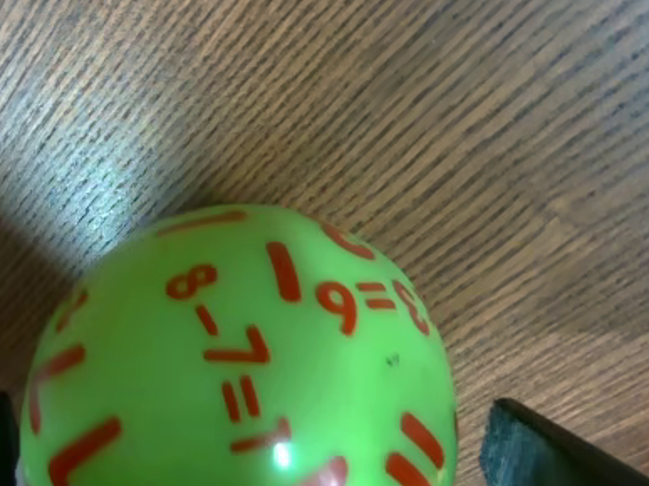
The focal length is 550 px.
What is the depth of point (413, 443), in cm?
6.8
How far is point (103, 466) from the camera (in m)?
0.062
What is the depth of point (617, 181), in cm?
9.9
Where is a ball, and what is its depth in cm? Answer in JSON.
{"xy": [240, 399], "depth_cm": 6.1}
